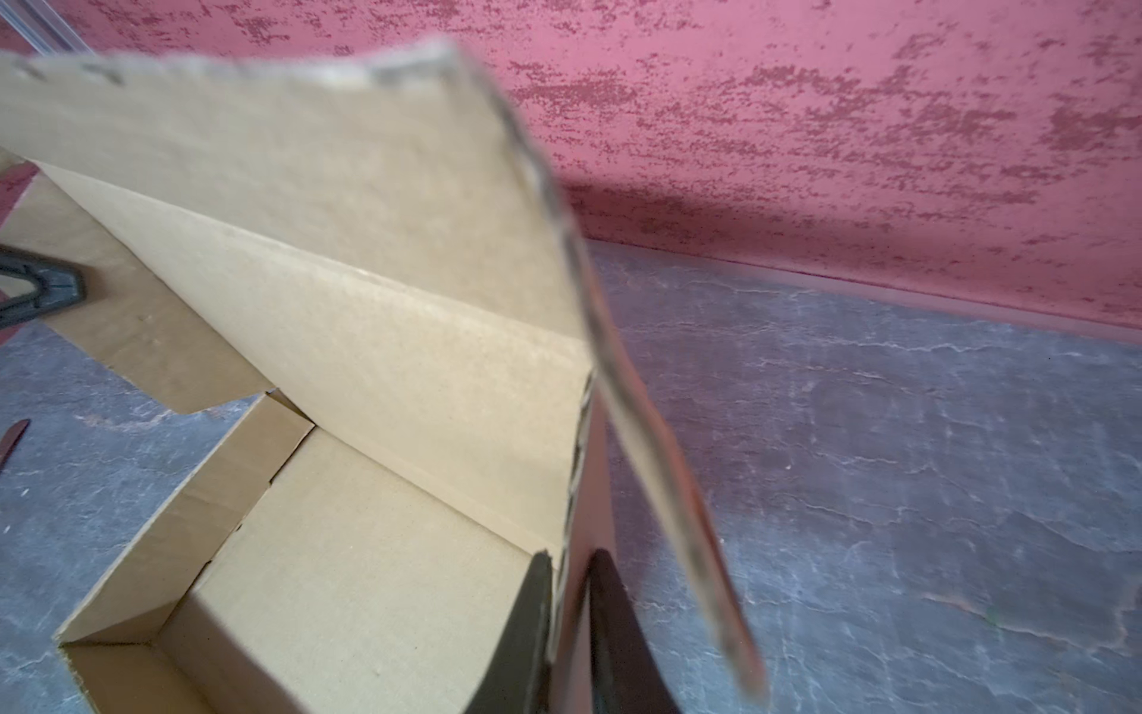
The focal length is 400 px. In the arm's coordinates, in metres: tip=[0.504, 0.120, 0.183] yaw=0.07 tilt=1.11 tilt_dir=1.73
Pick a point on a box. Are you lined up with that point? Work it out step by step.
Box: pixel (307, 536)
Going straight down, the gripper lands at: (566, 577)
Offset right in the image ≈ -0.206 m
Offset up in the image ≈ 0.051 m
Image right, in the arm's axes = (cos(yaw), sin(yaw)) = (cos(0.07), sin(0.07)) = (0.998, 0.070)
Image up, in the arm's axes = (-sin(yaw), cos(yaw)) = (-0.070, 0.998)
Move = offset right * image right + offset up * image up = -0.206 * (0.998, 0.070) + 0.051 * (-0.070, 0.998) = (-0.209, 0.036) m
Goal = tip + move = (0.504, 0.120) + (-0.209, 0.036) = (0.295, 0.156) m
Length of the move = sqrt((-0.209)^2 + 0.036^2) = 0.212 m
Lined up (within 0.02 m)? 0.212 >= 0.02, so no
